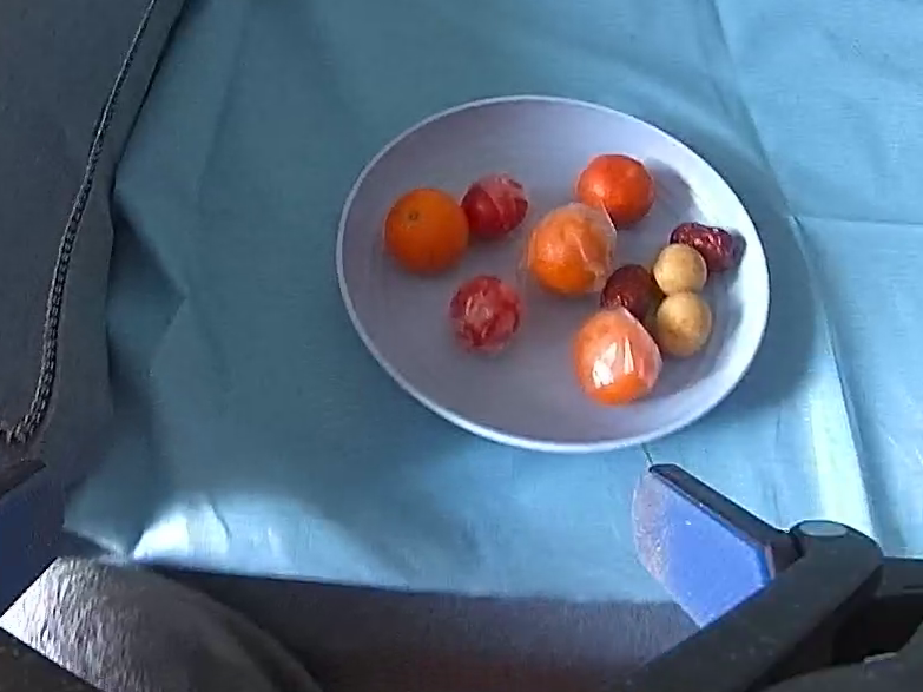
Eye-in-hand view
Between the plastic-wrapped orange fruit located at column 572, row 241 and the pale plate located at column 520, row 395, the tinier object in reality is the plastic-wrapped orange fruit.
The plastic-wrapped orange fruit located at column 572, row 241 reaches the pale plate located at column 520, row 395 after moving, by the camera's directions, 0.025 metres to the left, 0.063 metres down and 0.013 metres back.
